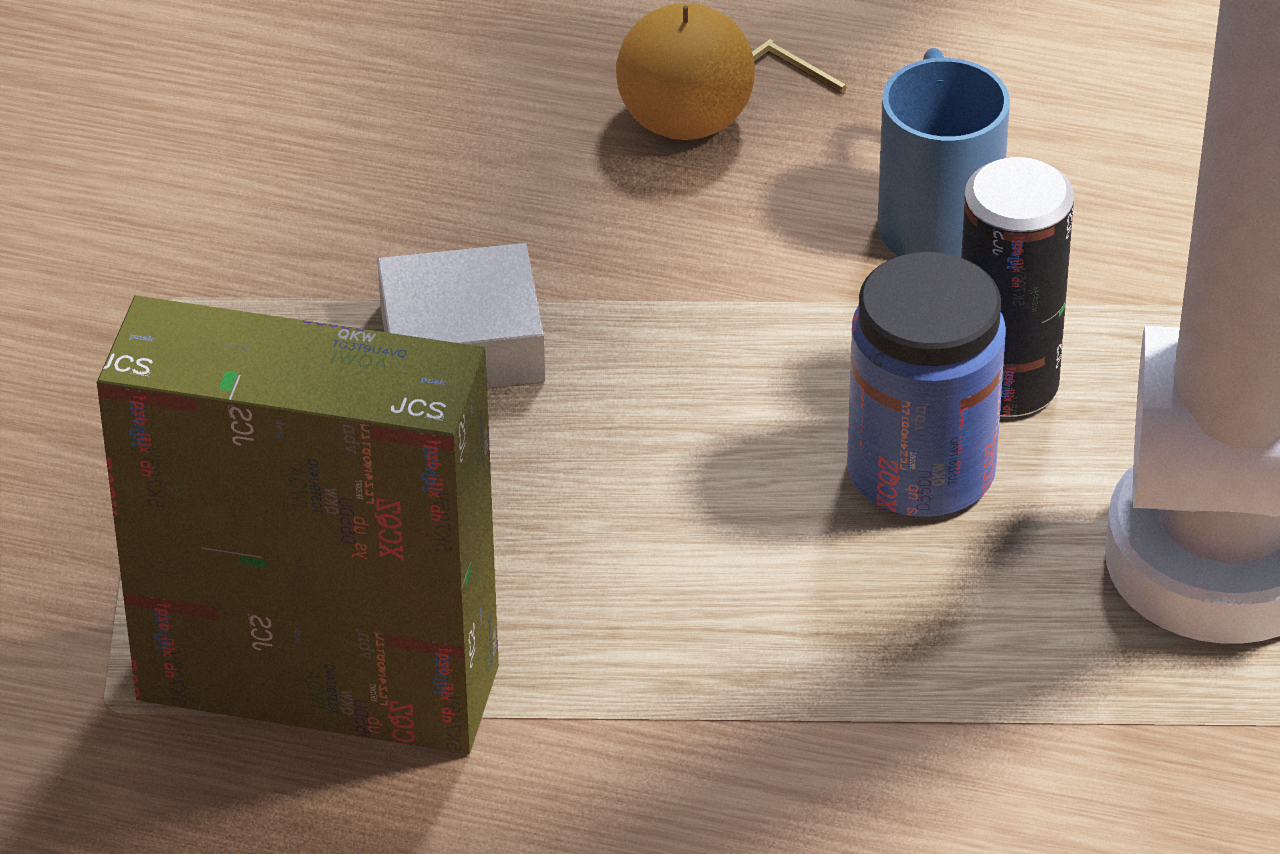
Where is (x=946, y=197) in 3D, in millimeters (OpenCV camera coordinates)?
(157, -118, 2365)

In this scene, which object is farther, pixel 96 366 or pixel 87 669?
pixel 96 366

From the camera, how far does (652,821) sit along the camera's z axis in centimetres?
213.2

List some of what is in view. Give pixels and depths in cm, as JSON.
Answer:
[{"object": "hex key", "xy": [798, 64], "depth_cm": 251.1}]

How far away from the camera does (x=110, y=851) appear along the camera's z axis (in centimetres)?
212.1

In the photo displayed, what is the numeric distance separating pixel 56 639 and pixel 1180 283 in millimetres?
613

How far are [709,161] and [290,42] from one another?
250mm

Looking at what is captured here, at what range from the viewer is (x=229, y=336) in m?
2.057

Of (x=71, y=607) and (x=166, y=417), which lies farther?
(x=71, y=607)

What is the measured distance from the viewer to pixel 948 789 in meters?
2.144

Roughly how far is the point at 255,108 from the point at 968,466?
0.484 meters

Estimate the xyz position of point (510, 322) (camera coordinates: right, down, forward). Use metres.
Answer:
(-0.065, -0.053, 2.322)

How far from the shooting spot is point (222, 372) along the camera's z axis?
2.041m

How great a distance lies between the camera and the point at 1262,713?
2.176m

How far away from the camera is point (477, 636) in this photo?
2.135 metres

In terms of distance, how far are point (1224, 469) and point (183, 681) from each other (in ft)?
1.632

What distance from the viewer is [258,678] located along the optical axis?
2155 millimetres

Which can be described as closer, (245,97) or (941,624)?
(941,624)
